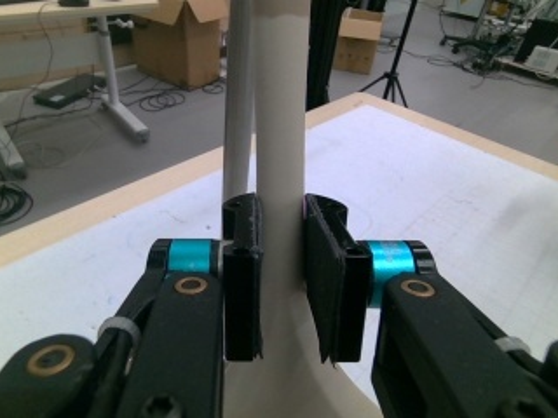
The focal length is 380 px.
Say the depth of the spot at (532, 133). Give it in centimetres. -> 242.0 centimetres
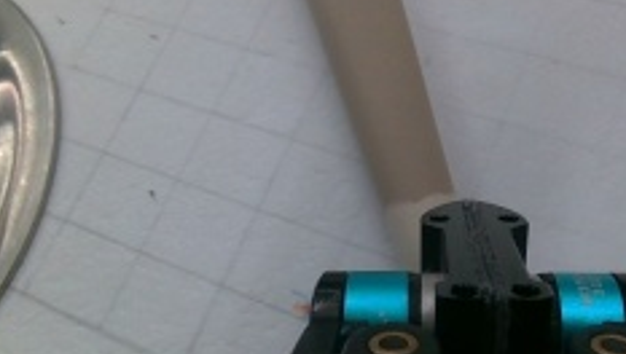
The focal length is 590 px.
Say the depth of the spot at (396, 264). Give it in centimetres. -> 12.1 centimetres
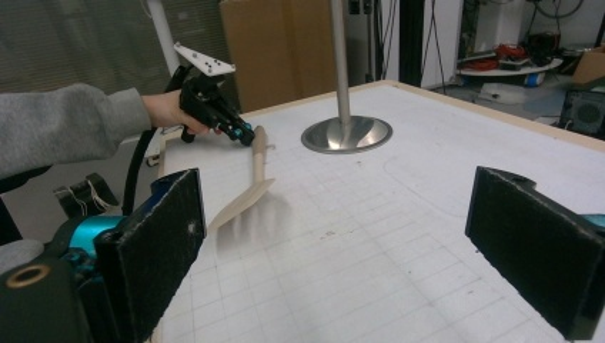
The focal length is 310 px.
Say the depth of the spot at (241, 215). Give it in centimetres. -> 34.9 centimetres
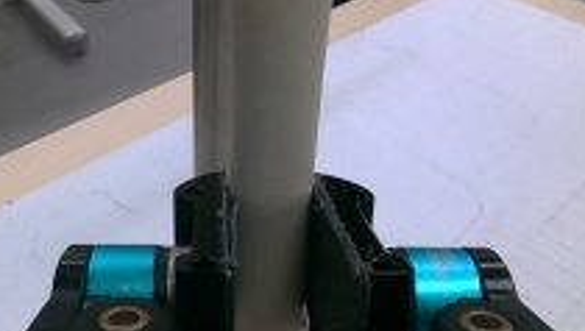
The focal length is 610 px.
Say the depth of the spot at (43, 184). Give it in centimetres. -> 42.7 centimetres
